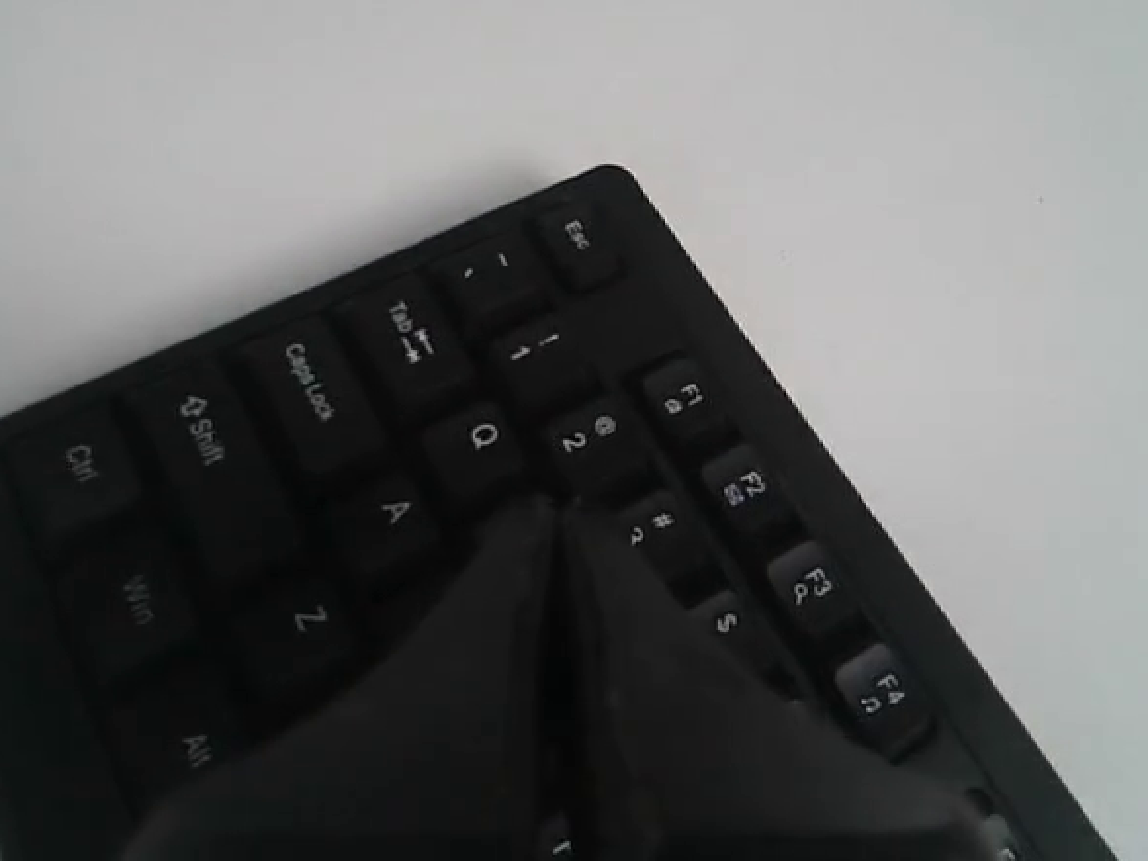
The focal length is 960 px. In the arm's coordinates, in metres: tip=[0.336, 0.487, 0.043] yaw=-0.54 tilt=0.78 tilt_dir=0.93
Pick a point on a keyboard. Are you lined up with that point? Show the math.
Keyboard: at (180, 548)
Where the gripper would land, going straight down: (511, 668)
Gap right in the picture ≈ -0.055 m
Gap up in the picture ≈ 0.015 m
Picture right, in the arm's axes = (cos(yaw), sin(yaw)) = (cos(-0.54), sin(-0.54)) = (0.858, -0.514)
Picture up, in the arm's axes = (-sin(yaw), cos(yaw)) = (0.514, 0.858)
Move = gap right · picture right + gap up · picture up = -0.055 · (0.858, -0.514) + 0.015 · (0.514, 0.858) = (-0.039, 0.041) m
Target = tip + move = (0.336, 0.487) + (-0.039, 0.041) = (0.297, 0.528) m
Distance to move = √((-0.039)² + 0.041²) = 0.057 m
Lined up (within 0.02 m)? 0.057 ≥ 0.02, so no
